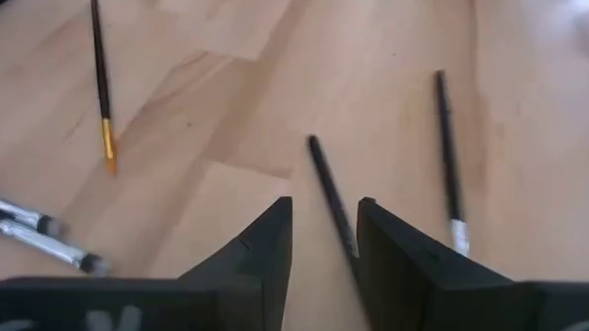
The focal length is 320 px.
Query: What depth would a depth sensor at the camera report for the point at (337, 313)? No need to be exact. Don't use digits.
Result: Twelve centimetres
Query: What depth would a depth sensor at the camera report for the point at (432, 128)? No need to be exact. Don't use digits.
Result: Eighteen centimetres
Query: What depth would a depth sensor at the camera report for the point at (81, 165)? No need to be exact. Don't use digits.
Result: Sixteen centimetres
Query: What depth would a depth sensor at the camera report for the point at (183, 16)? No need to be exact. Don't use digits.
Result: Twenty-three centimetres
